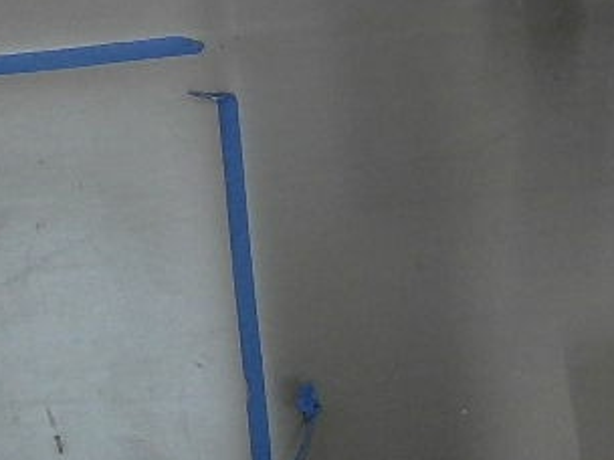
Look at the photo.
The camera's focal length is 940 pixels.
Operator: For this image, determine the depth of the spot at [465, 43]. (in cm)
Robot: About 46.4 centimetres from the camera.
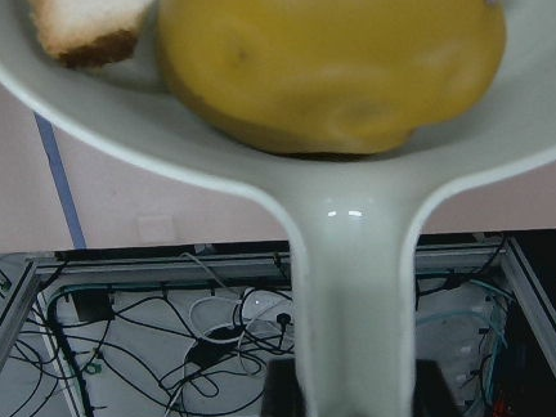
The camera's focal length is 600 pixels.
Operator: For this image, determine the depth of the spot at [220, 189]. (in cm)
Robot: About 14.1 centimetres from the camera.
